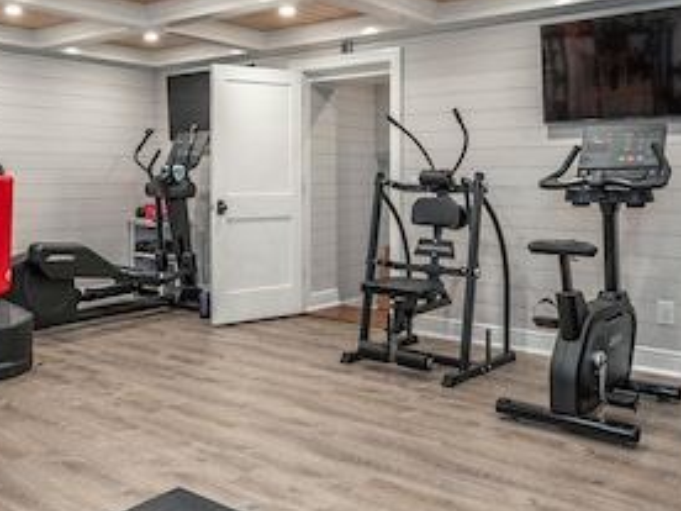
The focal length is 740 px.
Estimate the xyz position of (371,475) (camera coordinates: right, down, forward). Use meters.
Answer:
(0.11, 0.92, 3.29)

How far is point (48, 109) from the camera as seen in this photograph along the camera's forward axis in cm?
672

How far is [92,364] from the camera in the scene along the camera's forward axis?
489 cm

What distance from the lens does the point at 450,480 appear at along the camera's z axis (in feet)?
10.8

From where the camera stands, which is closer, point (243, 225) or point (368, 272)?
point (368, 272)

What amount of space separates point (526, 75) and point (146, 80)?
4.11 metres

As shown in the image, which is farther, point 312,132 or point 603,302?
point 312,132

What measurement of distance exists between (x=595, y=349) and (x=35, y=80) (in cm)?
533

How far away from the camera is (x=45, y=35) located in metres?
6.17

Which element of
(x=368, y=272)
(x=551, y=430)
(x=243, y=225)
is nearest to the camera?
(x=551, y=430)

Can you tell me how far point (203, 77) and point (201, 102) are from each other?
0.82ft

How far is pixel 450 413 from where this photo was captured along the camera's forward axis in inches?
164

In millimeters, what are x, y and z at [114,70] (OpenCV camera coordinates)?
(-2366, -1936, 7355)

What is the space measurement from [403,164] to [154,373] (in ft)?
8.93

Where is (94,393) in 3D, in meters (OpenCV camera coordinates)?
(-1.44, 0.80, 4.25)

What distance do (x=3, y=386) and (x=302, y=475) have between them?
2133 mm

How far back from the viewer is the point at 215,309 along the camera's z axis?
6192 mm

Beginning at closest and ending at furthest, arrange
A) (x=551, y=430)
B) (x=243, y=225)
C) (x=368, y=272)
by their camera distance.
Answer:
(x=551, y=430) < (x=368, y=272) < (x=243, y=225)

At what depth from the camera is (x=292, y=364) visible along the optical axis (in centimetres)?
511

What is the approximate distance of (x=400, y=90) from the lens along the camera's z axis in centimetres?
616

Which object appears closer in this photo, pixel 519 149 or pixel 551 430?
pixel 551 430

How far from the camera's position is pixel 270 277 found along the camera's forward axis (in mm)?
6608

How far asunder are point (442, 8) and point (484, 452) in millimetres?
3431
